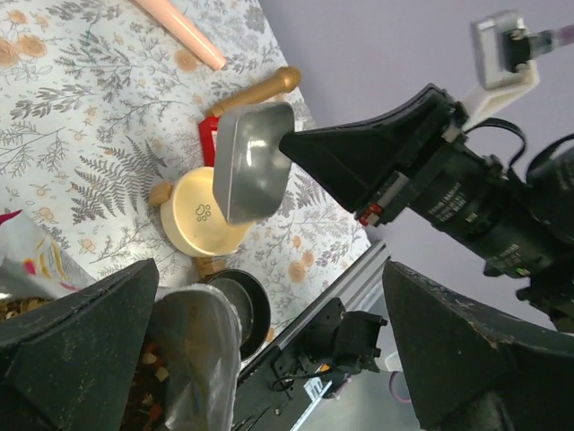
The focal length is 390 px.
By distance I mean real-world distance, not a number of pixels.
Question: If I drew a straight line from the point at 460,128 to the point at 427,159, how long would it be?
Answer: 1.1 inches

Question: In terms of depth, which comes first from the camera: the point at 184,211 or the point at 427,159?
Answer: the point at 427,159

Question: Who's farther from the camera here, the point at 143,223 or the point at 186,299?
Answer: the point at 143,223

